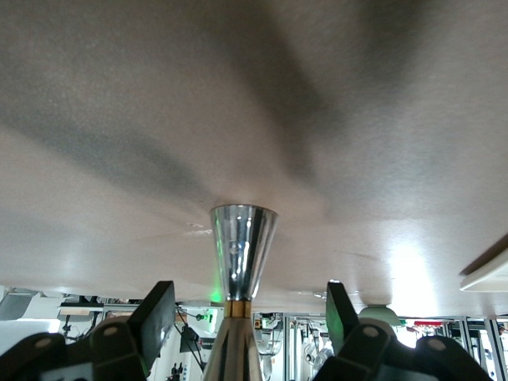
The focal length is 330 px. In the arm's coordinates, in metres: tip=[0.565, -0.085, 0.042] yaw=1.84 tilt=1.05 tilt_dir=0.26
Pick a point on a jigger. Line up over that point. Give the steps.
Jigger: pixel (244, 228)
Where the gripper would land: (250, 274)
Error right in the image ≈ -0.004 m
Error up in the image ≈ 0.007 m
Image right, in the arm's axes = (cos(yaw), sin(yaw)) = (cos(1.84), sin(1.84)) = (-0.266, 0.964)
Image up, in the arm's axes = (-sin(yaw), cos(yaw)) = (-0.964, -0.266)
Move = error right × image right + error up × image up = -0.004 × (-0.266, 0.964) + 0.007 × (-0.964, -0.266) = (-0.006, -0.006) m
New position = tip + move = (0.565, -0.085) + (-0.006, -0.006) = (0.559, -0.091) m
Distance to move = √((-0.006)² + (-0.006)²) = 0.008 m
Lined up already (within 0.02 m)? 0.008 < 0.02, so yes
